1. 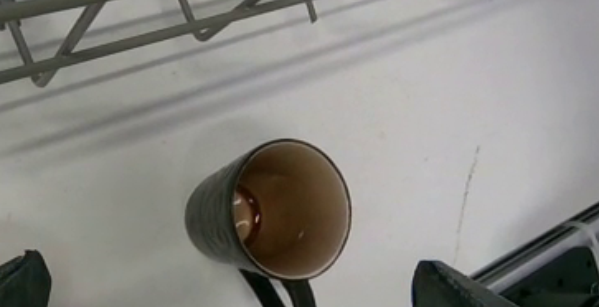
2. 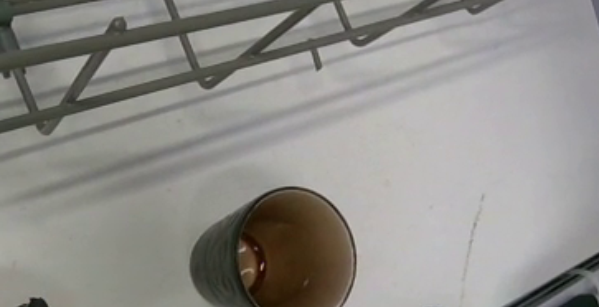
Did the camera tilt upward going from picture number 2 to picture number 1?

No.

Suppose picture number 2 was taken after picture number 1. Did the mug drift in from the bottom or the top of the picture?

The top.

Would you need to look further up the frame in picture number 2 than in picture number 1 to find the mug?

No.

